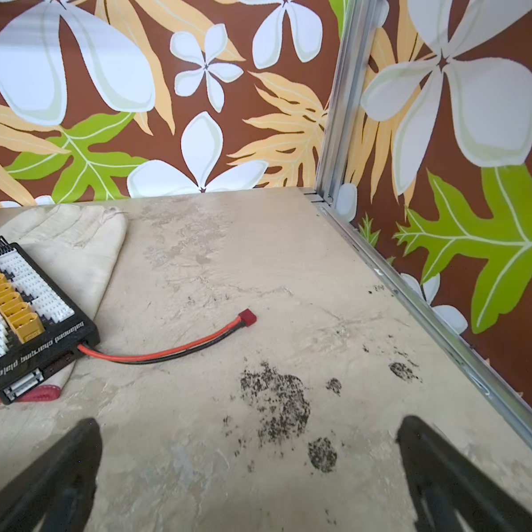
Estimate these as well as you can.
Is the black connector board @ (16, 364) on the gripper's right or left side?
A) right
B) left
B
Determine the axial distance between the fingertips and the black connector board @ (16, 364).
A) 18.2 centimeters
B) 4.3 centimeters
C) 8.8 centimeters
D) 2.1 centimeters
C
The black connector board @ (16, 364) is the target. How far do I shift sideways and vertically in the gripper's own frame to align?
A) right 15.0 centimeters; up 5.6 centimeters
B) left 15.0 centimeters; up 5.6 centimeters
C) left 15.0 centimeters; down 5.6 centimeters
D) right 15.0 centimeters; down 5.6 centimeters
C
